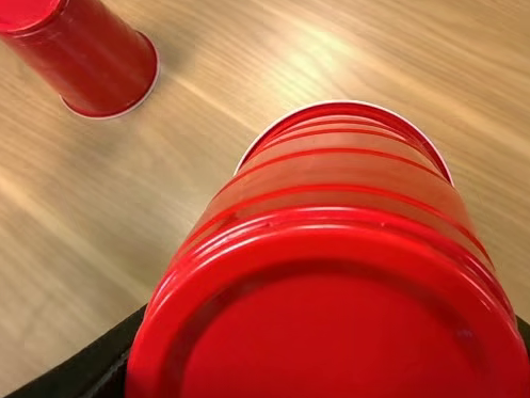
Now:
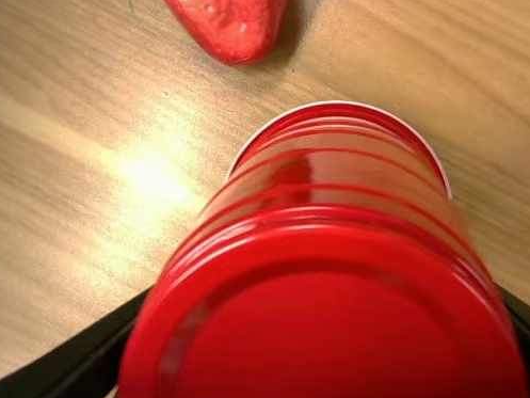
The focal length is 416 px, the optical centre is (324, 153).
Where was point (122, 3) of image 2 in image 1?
hidden
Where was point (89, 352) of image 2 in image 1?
on the gripper
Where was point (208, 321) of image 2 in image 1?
on the gripper
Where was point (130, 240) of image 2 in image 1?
out of view
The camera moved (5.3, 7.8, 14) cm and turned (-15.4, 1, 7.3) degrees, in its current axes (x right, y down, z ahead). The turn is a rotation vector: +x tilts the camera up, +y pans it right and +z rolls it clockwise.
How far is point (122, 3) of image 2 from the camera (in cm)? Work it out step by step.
Match in image 1: hidden, so can't triangulate
Estimated depth ≈ 20.6 cm
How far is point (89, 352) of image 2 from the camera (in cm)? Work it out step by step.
Match in image 1: it moves with the camera, so can't triangulate
Estimated depth ≈ 7.9 cm
